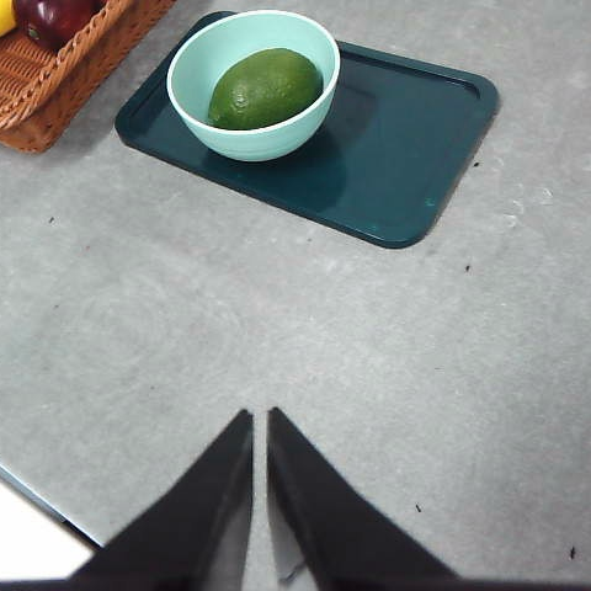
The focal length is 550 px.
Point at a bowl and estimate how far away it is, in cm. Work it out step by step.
Pixel: (190, 108)
Edges: (174, 56), (329, 108)
Size in pixels = √((329 − 174)² + (108 − 56)²) = 163 px
True size ≈ 11.9 cm
Distance = focal length × true size ÷ size in pixels = 550 × 11.9 ÷ 163 = 40.2 cm
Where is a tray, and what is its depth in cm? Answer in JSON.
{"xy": [408, 160], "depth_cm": 39.5}
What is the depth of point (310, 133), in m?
0.388
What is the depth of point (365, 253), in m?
0.370
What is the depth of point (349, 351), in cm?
33.9
